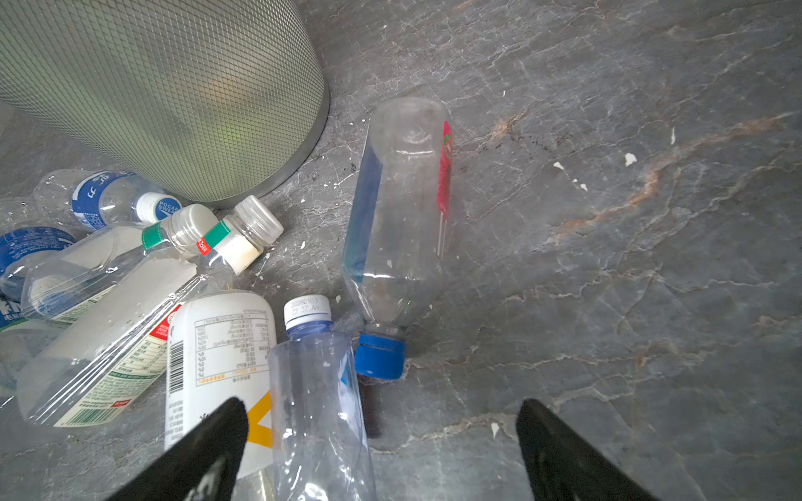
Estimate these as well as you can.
> To move the opaque white bottle at (218, 346) toward the middle of the image, do I slide it right or left?
right
> Someone who gets it wrong says the white cap at (308, 312) is on which side of the gripper in the camera view, left or right?
right
> Which direction, left or right as seen in the image, should the blue cap at (380, 358) be nudged to get it closer to the opaque white bottle at (218, 346)?
left
